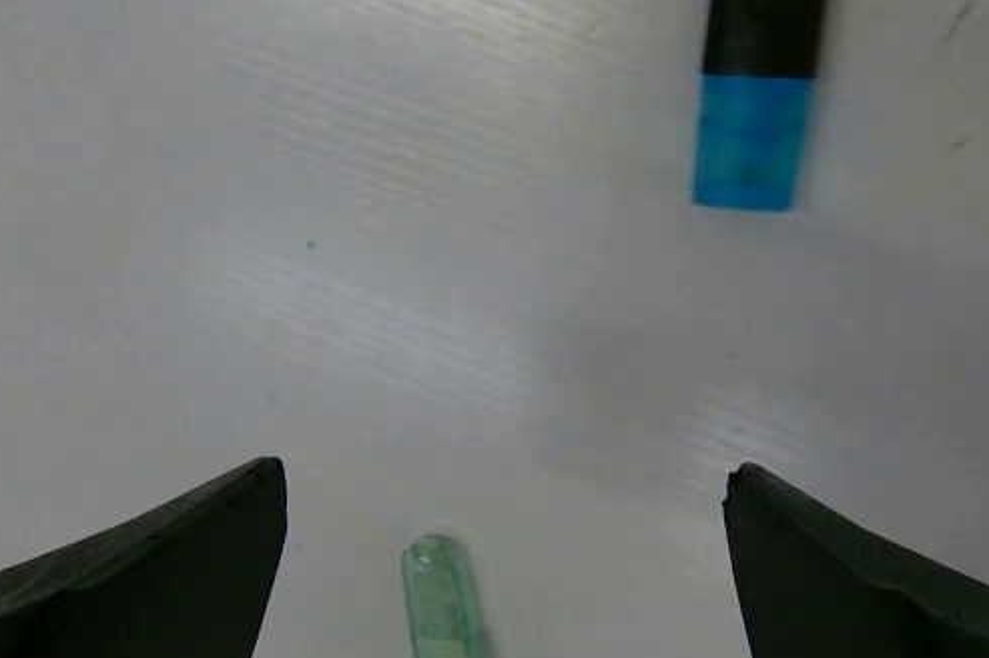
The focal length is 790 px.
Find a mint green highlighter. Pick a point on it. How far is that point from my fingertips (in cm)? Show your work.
Where the fingertips would meet: at (502, 478), depth ≈ 14.9 cm
Mint green highlighter: at (446, 624), depth ≈ 28.2 cm
Ahead = object depth - fingertip depth = 28.2 - 14.9 = 13.3 cm
Right of the fingertips ≈ -2.5 cm
Down from the fingertips ≈ 7.0 cm
Distance = √(ahead² + right² + down²) = √(13.3² + (-2.5)² + 7.0²) = 15.2 cm
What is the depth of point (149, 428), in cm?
29.1
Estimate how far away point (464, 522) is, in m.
0.27
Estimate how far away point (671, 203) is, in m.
0.22
